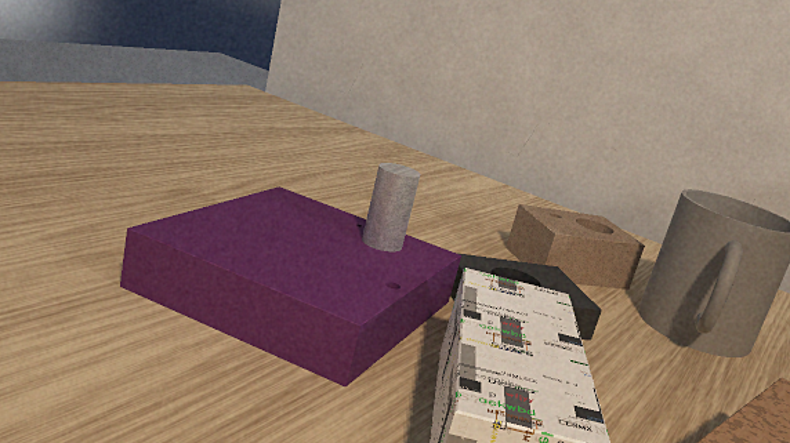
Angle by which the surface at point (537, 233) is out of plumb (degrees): 0 degrees
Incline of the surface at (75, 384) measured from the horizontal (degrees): 0 degrees
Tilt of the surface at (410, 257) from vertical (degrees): 90 degrees
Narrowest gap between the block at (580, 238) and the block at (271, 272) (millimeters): 107 mm
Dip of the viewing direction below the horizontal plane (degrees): 18 degrees
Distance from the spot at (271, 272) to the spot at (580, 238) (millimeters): 263 mm
